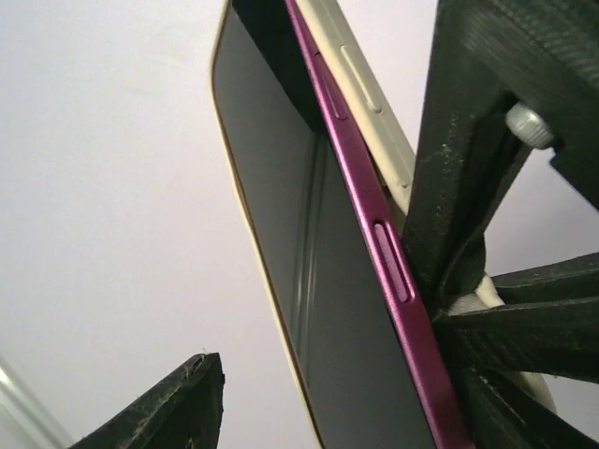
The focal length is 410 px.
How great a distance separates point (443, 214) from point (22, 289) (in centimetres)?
57.7

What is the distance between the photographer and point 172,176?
41.8cm

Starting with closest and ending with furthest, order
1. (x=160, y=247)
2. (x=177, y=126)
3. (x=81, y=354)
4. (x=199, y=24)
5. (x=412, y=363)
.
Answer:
(x=412, y=363)
(x=199, y=24)
(x=177, y=126)
(x=160, y=247)
(x=81, y=354)

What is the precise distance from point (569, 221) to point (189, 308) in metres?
0.383

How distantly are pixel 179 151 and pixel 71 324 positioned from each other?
0.863 feet

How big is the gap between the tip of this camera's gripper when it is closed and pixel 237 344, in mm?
373

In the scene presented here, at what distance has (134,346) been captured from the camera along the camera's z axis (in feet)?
1.578

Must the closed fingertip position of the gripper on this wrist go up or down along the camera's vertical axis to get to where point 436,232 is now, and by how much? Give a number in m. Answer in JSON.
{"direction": "up", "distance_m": 0.033}

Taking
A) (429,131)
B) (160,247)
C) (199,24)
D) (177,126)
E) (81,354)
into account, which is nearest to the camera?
(429,131)

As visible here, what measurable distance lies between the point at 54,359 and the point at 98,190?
235mm

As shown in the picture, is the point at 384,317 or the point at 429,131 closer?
the point at 429,131

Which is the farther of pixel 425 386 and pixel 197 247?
pixel 197 247

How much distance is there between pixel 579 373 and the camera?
0.203 feet

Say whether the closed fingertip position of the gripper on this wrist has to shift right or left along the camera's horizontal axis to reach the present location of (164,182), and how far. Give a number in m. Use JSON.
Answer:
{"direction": "left", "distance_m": 0.145}

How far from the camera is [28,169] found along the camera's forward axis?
1.544 feet

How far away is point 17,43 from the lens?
0.442 meters

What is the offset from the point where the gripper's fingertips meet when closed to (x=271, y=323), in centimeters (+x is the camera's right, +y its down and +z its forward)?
(-3.6, 7.0, 33.5)

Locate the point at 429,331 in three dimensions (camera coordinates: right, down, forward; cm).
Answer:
(2.7, 2.2, 8.4)

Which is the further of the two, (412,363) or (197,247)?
(197,247)

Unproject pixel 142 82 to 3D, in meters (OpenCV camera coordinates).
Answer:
(-0.154, -0.140, 0.407)

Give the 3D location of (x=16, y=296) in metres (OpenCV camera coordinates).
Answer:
(-0.348, 0.089, 0.517)

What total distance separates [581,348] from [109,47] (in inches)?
18.30

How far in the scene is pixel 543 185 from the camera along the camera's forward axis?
1.102 feet

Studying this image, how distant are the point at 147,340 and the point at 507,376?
462 millimetres

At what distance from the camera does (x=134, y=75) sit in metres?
0.408

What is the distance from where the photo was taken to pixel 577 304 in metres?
0.064

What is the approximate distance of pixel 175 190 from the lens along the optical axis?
42.0cm
